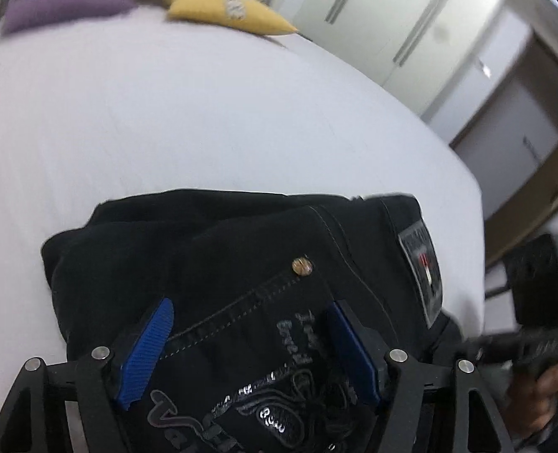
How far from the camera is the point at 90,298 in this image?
0.103 metres

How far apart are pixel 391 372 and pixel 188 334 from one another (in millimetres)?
91

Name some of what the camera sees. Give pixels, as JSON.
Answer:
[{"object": "doorway", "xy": [529, 142]}, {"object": "black jeans", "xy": [241, 258]}, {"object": "purple pillow", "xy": [62, 8]}, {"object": "yellow pillow", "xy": [225, 11]}, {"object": "white bed", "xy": [174, 112]}]

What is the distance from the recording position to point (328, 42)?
2.144 meters

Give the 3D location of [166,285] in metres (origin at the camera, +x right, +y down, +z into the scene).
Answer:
(-0.059, 0.031, 0.122)

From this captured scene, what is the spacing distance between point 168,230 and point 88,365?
96 mm

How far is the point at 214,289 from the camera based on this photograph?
0.127 m

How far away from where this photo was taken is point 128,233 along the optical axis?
13.2cm

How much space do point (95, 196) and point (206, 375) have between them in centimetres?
15.4

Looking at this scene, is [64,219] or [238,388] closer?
[238,388]

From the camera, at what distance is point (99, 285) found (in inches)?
4.27

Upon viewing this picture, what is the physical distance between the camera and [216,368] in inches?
4.00

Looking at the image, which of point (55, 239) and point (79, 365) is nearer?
point (79, 365)

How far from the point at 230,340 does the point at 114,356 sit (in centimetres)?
5.8

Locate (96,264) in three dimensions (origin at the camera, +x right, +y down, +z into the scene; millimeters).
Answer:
(-100, 20, 113)

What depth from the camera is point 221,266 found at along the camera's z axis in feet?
0.439

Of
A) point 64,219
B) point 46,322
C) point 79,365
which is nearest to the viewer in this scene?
point 79,365

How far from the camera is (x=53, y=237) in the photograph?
0.379 ft
